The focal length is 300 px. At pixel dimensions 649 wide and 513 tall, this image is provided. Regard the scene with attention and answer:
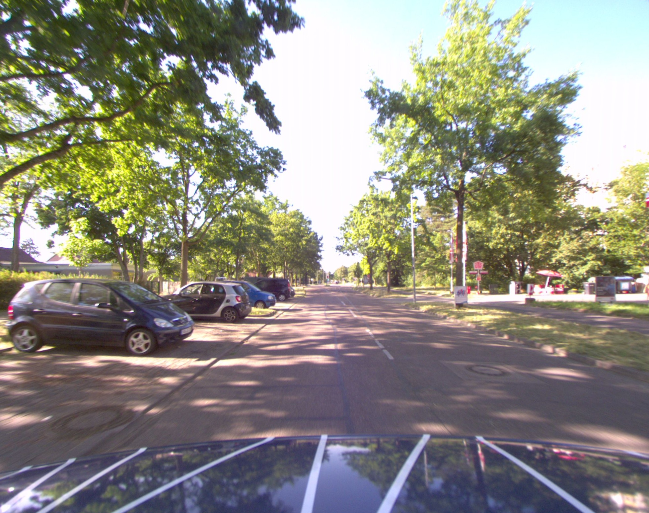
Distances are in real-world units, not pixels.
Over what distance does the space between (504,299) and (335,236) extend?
1214 inches

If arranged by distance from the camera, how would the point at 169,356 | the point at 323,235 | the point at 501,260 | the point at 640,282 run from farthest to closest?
the point at 323,235
the point at 501,260
the point at 640,282
the point at 169,356

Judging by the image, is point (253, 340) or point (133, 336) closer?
point (133, 336)

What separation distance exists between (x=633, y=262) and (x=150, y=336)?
37190 mm

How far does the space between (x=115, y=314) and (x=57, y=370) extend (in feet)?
4.43

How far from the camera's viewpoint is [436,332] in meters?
9.50

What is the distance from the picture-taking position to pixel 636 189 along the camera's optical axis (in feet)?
83.9

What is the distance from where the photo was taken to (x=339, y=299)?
24938 mm

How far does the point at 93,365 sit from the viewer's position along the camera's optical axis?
5.86 m

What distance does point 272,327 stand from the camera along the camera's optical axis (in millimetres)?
11033

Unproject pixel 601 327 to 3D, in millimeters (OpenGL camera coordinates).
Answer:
(9069, -2332, -9702)

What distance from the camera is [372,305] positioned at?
61.3 ft

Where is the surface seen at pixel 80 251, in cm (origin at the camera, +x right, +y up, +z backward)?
(-1582, 23, -1967)

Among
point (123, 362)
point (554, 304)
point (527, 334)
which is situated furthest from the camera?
point (554, 304)

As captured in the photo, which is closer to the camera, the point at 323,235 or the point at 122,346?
the point at 122,346

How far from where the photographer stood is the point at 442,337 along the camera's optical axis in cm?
868

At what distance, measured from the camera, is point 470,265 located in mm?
34773

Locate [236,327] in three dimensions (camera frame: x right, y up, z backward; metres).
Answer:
(-3.20, -2.60, -10.73)

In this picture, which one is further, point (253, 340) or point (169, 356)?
point (253, 340)

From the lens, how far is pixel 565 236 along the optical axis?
2857 cm

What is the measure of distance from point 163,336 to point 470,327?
32.8ft

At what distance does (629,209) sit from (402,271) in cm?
4820

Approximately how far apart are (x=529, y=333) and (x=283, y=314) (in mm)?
10257
